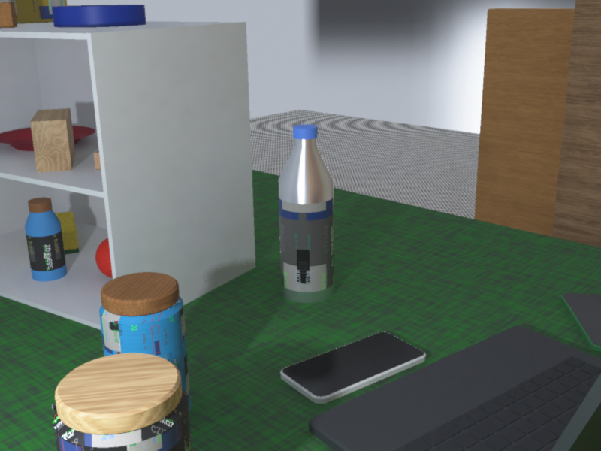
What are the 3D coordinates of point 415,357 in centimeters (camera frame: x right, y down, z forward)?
(12.1, 13.9, 74.6)

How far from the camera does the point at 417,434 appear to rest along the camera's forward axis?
2.001 ft

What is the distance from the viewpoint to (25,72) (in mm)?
1149

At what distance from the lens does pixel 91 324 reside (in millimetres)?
845

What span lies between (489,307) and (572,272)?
0.18 meters

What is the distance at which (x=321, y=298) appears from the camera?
90.5 centimetres

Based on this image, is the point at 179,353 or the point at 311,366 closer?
the point at 179,353

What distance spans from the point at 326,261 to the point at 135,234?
240 millimetres

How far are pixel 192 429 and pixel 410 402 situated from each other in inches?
7.94

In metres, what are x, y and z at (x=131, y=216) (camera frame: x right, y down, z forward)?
(-0.191, -0.010, 0.799)

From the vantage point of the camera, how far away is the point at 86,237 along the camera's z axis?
3.736ft

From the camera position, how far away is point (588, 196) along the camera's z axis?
2.17m

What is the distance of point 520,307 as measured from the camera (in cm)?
87.9

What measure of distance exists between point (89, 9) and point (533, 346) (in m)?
0.64

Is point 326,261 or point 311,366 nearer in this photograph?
point 311,366

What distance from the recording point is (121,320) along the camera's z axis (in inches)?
23.58

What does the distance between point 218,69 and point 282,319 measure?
32.0 centimetres

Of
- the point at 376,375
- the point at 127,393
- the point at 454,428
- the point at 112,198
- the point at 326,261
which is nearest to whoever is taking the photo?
the point at 127,393

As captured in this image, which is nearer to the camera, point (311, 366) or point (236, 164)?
point (311, 366)

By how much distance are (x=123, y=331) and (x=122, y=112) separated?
271 millimetres

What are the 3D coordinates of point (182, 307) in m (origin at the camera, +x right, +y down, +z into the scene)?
(-0.105, 0.073, 0.628)

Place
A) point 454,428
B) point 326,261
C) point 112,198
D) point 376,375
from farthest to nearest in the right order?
point 326,261
point 112,198
point 376,375
point 454,428

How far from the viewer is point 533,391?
671 millimetres
